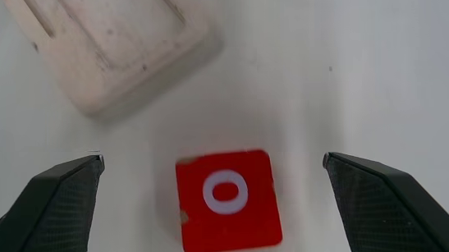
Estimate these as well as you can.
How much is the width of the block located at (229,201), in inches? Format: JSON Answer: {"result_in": 1.3}
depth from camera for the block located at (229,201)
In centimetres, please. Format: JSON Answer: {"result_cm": 10.8}
